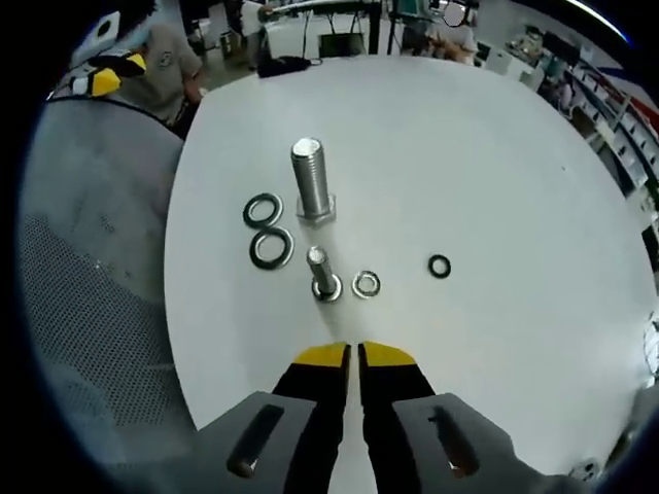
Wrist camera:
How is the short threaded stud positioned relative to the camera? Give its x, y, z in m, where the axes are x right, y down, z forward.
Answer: (-0.009, 0.015, 0.107)
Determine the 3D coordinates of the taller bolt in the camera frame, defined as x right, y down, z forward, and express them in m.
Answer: (-0.019, -0.041, 0.127)
